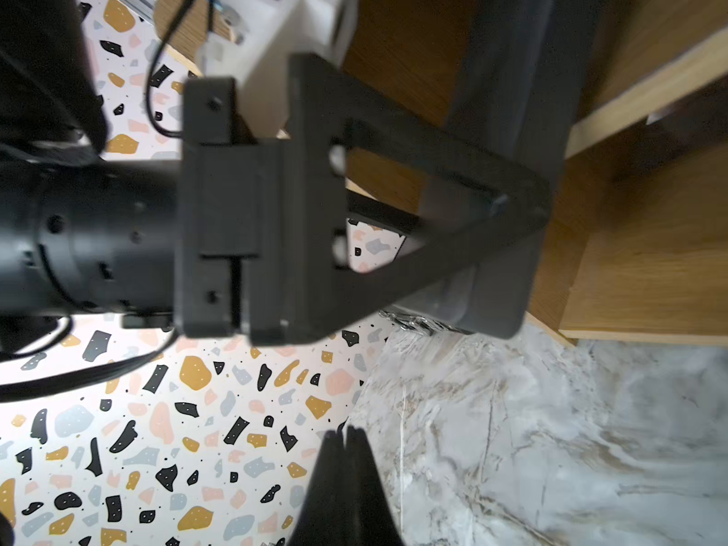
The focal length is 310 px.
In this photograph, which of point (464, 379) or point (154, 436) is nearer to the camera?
point (464, 379)

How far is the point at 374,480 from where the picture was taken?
73mm

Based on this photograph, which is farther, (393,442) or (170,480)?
(170,480)

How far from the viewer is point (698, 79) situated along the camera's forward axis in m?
0.085

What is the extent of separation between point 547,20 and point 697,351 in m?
0.211

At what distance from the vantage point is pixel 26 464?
0.515m

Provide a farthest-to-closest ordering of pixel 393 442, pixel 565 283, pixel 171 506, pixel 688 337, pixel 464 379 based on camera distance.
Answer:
pixel 171 506, pixel 393 442, pixel 464 379, pixel 565 283, pixel 688 337

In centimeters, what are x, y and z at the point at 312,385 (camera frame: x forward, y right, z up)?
(65.8, -11.3, -22.7)

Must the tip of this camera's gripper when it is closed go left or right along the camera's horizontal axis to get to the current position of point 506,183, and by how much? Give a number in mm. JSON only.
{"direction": "right", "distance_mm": 46}

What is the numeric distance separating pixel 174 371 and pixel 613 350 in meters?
0.680

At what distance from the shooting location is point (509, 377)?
313 mm

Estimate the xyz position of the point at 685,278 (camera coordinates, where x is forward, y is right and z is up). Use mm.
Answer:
(203, 199, -3)

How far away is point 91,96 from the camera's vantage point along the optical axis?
0.094 m

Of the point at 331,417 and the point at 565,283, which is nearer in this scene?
the point at 565,283

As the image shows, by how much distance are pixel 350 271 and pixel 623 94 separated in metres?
0.099

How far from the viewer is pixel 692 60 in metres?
0.083

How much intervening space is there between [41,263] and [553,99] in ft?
0.556

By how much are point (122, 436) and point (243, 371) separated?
0.791 feet

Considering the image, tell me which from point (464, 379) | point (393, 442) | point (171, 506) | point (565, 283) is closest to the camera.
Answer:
point (565, 283)

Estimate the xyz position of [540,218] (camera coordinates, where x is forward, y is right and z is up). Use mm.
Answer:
(93, 52, 15)

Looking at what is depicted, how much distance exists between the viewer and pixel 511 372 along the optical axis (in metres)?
0.315

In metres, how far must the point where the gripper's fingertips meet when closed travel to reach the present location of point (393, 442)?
0.372

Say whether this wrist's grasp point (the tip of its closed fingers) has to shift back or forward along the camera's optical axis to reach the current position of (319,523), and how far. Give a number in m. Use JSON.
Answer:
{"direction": "back", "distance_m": 0.034}

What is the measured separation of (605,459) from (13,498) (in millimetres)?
873

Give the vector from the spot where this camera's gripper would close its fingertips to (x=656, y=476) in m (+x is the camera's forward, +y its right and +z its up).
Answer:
(0.090, 0.171, -0.057)

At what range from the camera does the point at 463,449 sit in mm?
314

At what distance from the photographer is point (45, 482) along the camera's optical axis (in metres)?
0.520
